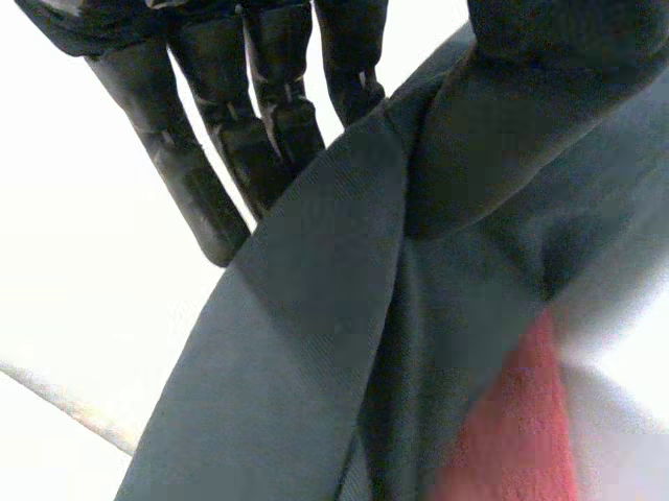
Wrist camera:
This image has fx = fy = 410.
The camera depth at the point at (109, 227) is 0.434 m.
The estimated depth of the point at (26, 156) from the camera is 0.414 m.
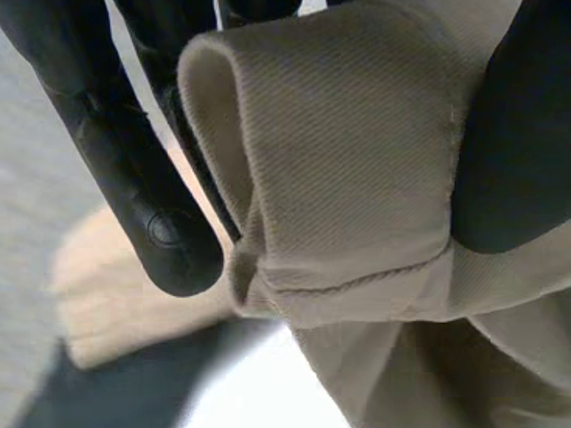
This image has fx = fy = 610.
The camera depth at the point at (10, 315) is 0.687 m.
The estimated depth of the point at (249, 380) from the camera is 0.345 m.
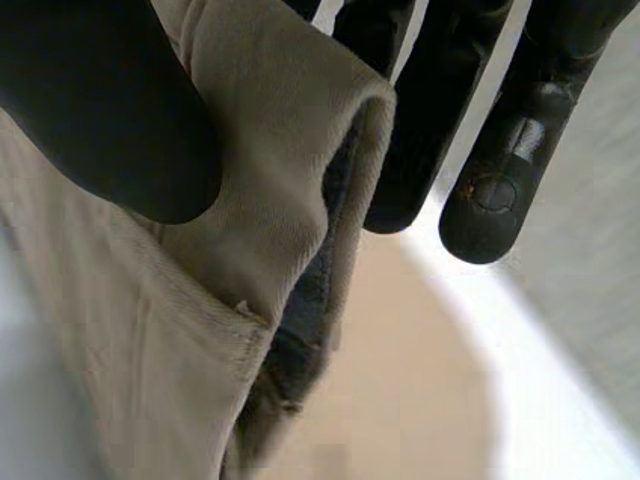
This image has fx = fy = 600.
The camera depth at the point at (418, 246) is 0.588 m.
The estimated depth of the point at (533, 408) from the camera is 0.542 m.
